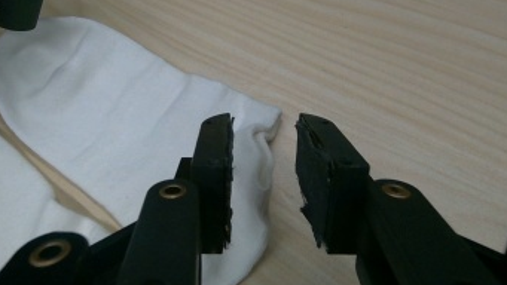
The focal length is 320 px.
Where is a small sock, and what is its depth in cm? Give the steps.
Location: (106, 110)
Edge pixels: (91, 194), (192, 76)
Span in the image = √((192 − 91)² + (194 − 76)²) = 155 px
True span ≈ 8.0 cm
Distance = focal length × true span ÷ span in the image = 320 × 8.0 ÷ 155 = 16.5 cm
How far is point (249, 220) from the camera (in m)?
0.14
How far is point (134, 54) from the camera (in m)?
0.19
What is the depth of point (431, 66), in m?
0.17
